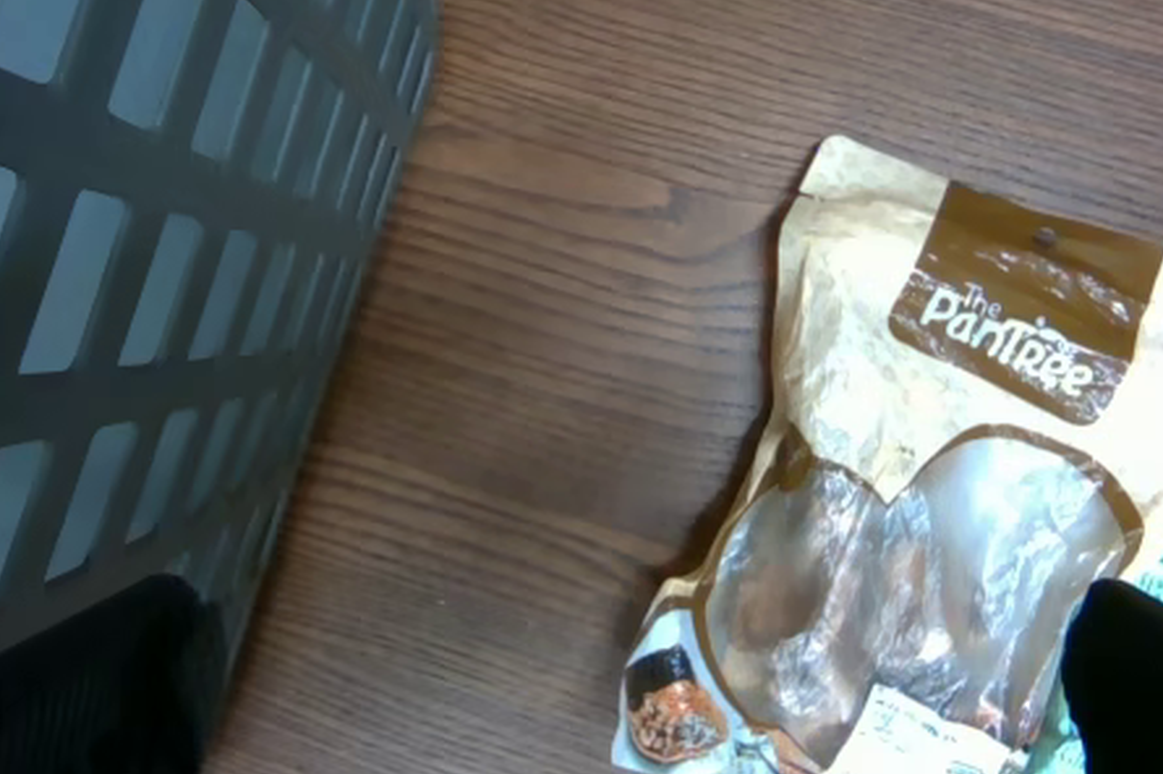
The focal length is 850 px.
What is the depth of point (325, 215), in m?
0.231
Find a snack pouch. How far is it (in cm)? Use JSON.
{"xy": [1033, 372], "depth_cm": 25.9}
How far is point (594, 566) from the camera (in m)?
0.300
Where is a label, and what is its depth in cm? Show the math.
Location: (1025, 294)
Edges: (923, 247), (1133, 342)
Size in pixels = √((1133 - 923)² + (342 - 247)²) = 230 px
True size ≈ 6.9 cm
Depth = focal length × true size / size in pixels = 850 × 6.9 / 230 = 25.5 cm
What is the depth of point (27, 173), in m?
0.107
